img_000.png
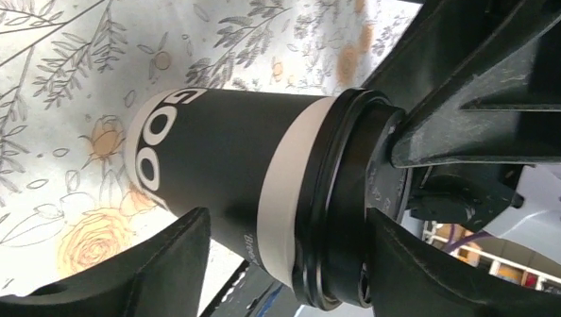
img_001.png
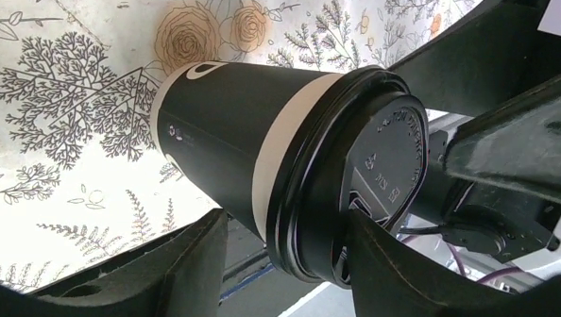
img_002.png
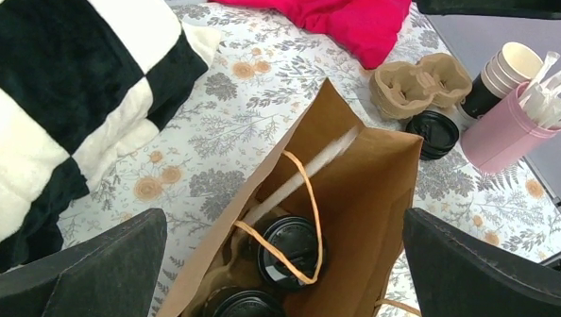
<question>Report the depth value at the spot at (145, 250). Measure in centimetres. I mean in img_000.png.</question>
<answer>10.0 cm.</answer>
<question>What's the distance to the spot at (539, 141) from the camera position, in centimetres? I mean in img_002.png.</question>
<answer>68.7 cm.</answer>
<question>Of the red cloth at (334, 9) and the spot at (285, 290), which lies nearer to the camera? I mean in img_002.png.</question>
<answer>The spot at (285, 290).</answer>
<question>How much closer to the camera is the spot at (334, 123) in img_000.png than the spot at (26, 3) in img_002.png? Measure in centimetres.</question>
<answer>30.7 cm.</answer>
